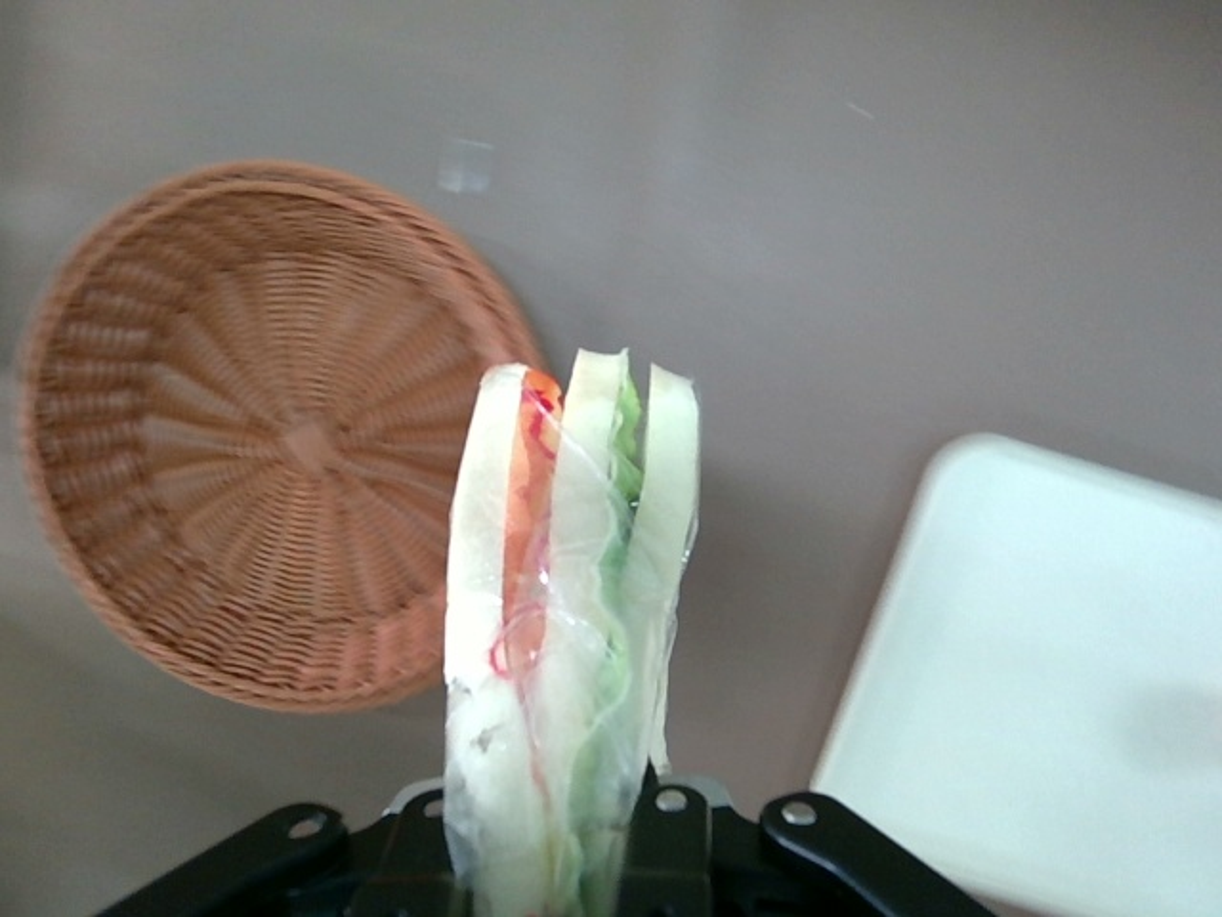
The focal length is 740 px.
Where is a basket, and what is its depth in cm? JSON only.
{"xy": [249, 440], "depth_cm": 43.4}
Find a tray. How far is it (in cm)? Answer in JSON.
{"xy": [1032, 650], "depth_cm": 43.7}
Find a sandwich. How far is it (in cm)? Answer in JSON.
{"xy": [564, 631], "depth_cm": 12.2}
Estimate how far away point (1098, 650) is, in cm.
43.5
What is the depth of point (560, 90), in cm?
40.7
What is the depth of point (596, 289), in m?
0.422
